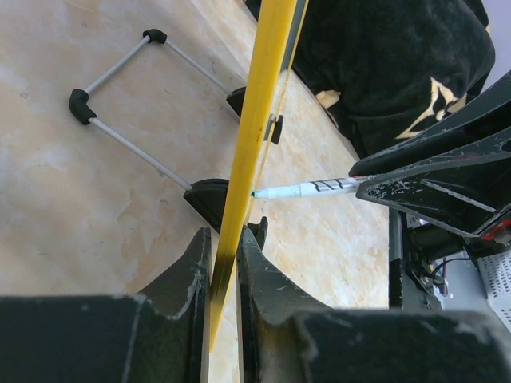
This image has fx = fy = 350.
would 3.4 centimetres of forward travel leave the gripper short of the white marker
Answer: Yes
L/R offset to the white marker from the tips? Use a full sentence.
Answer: The side offset from the fingertips to the white marker works out to 7.2 centimetres right.
